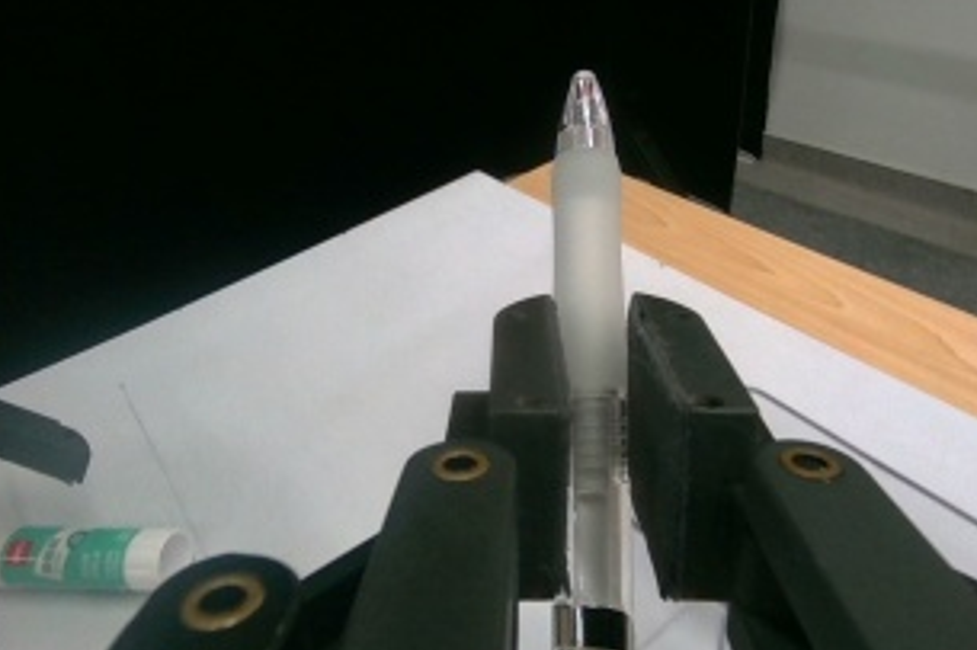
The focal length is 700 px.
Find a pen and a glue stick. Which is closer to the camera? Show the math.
Pen: pixel (600, 613), depth ≈ 8.4 cm
Glue stick: pixel (40, 555), depth ≈ 28.3 cm
Comparison: 8.4 < 28.3
Answer: pen
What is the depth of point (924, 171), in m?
1.559
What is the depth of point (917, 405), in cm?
32.6
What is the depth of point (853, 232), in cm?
159.0
